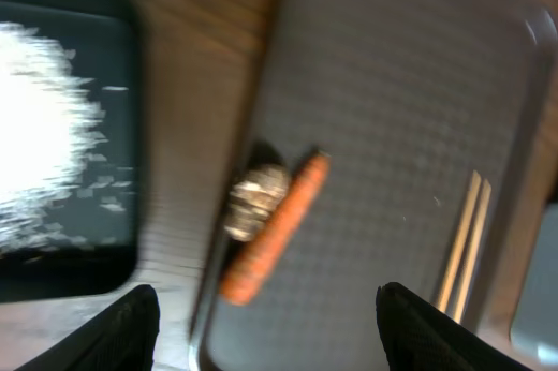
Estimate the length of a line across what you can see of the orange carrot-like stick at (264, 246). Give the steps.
Actual size ~ 13.4 cm
Edges: (228, 301), (326, 156)
Apparent size = sqrt((326 - 228)**2 + (301 - 156)**2) = 175 px
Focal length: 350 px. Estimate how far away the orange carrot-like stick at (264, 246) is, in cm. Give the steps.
Distance = focal length * actual size / apparent size = 350 * 13.4 / 175 = 26.8 cm
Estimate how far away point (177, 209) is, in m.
0.263
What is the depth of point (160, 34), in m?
0.243
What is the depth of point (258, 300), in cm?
29.1
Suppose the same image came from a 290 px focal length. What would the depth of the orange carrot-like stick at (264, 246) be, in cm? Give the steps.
Distance = focal length * actual size / apparent size = 290 * 13.4 / 175 = 22.2 cm
